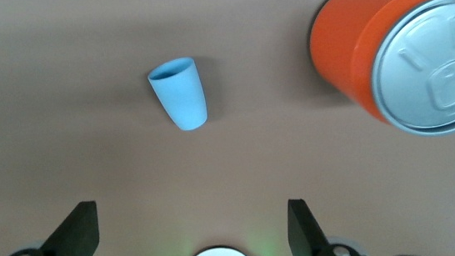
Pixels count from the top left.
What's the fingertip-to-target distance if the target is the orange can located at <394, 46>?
30.1 centimeters
